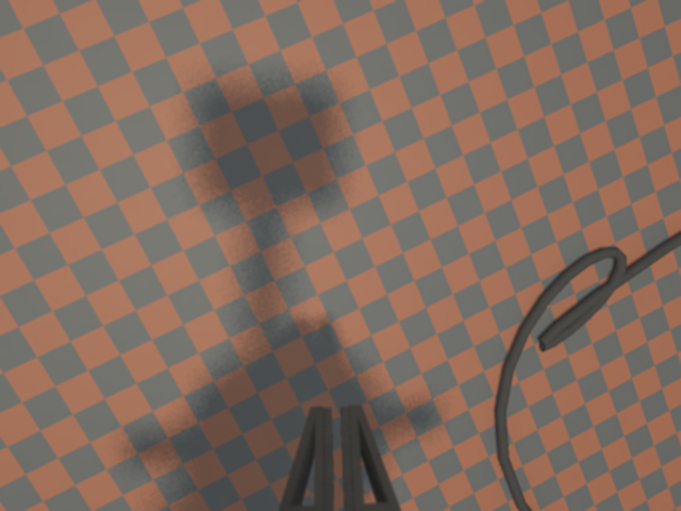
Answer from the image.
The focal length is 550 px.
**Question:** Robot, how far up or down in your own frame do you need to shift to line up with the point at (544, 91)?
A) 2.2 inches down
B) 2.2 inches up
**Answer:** B)

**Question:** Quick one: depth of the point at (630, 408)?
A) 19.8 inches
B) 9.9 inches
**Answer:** B)

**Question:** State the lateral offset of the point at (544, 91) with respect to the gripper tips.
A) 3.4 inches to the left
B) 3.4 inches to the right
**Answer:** B)

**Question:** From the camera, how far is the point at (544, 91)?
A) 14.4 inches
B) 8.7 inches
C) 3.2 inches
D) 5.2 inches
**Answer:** B)

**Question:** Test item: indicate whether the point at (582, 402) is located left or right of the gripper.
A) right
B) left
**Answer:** A)

